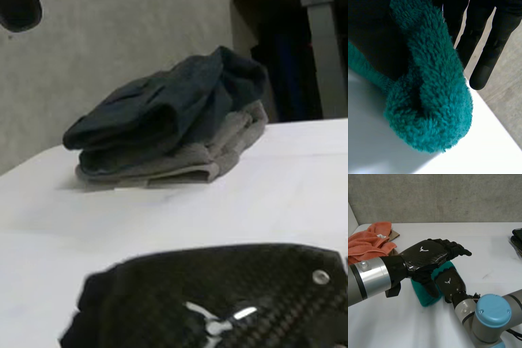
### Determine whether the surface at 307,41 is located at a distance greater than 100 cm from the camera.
yes

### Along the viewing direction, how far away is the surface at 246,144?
It's 71.8 cm away.

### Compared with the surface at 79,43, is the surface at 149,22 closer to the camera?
no

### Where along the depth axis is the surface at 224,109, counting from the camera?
64.8 cm.

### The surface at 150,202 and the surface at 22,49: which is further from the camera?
I think the surface at 22,49.

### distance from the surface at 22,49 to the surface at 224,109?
I'd say 48.8 cm.

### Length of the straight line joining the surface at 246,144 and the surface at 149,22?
Close to 70.8 cm.

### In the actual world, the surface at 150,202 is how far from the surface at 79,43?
My estimate is 57.0 cm.

